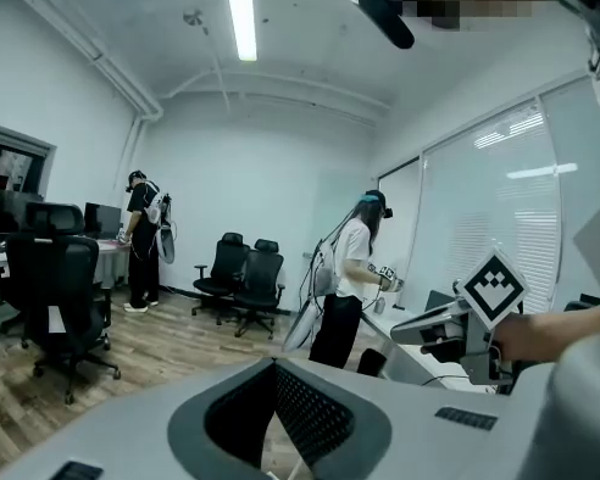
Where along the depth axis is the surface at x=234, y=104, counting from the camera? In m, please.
2.570 m
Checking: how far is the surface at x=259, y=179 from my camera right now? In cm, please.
263.0 cm
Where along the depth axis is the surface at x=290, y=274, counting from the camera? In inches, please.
105.9 in
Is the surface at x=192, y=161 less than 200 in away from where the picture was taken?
Yes
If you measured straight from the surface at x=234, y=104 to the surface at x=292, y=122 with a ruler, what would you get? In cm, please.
97.8 cm
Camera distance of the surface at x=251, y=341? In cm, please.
176.4 cm
